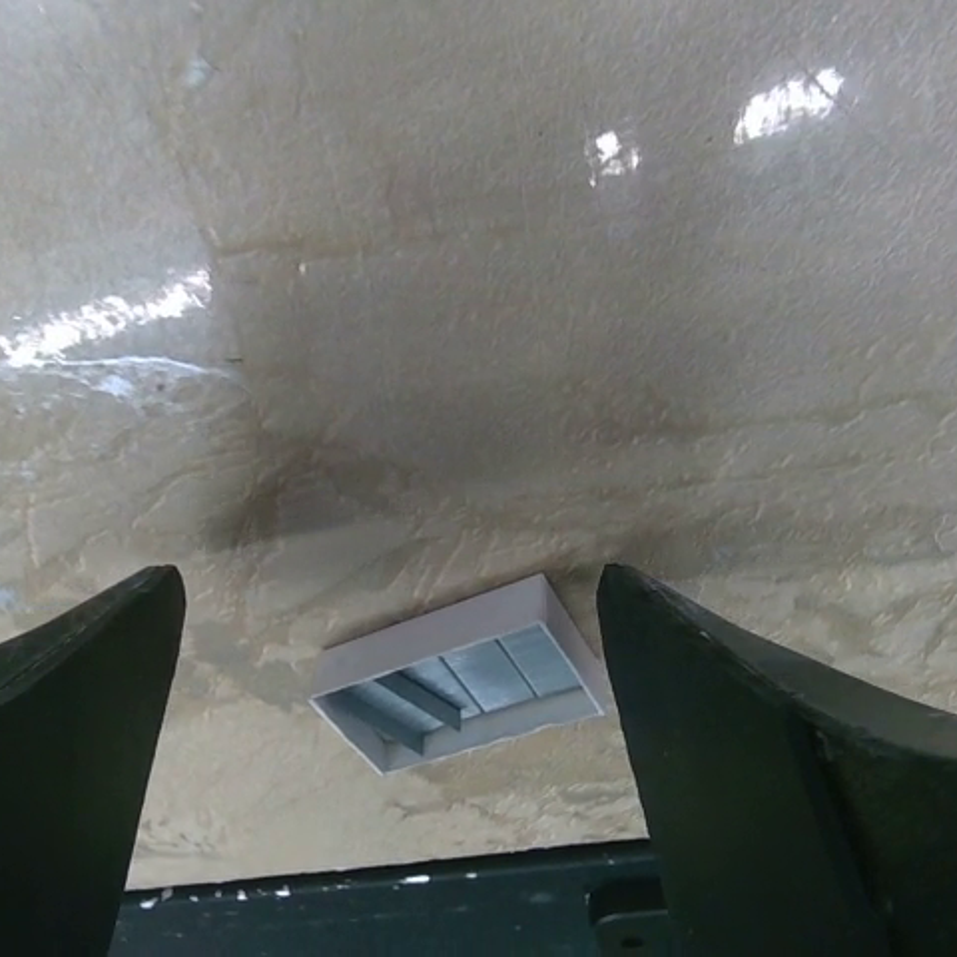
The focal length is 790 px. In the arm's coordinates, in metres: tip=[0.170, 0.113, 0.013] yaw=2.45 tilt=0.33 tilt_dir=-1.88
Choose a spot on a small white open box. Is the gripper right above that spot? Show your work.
Small white open box: at (465, 672)
Where the gripper would land: (394, 559)
Error right in the picture: about 0.015 m
Error up in the picture: about -0.025 m
Picture right, in the arm's axes = (cos(yaw), sin(yaw)) = (cos(2.45), sin(2.45)) = (-0.770, 0.638)
Picture up, in the arm's axes = (-sin(yaw), cos(yaw)) = (-0.638, -0.770)
Move = error right * picture right + error up * picture up = 0.015 * (-0.770, 0.638) + (-0.025) * (-0.638, -0.770) = (0.004, 0.029) m
Target = tip + move = (0.170, 0.113) + (0.004, 0.029) = (0.174, 0.142) m
Distance to move = sqrt(0.004^2 + 0.029^2) = 0.029 m
Lined up (within 0.02 m)? 0.029 >= 0.02, so no
